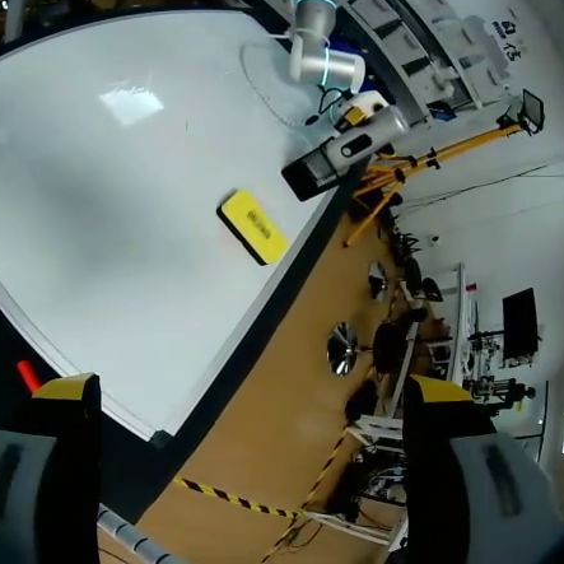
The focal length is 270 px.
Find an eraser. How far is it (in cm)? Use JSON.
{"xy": [255, 224], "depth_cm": 37.1}
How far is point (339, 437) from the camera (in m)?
1.562
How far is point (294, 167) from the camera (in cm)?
46.0
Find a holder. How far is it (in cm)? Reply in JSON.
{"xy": [311, 176], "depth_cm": 44.6}
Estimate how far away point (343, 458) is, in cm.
155.1
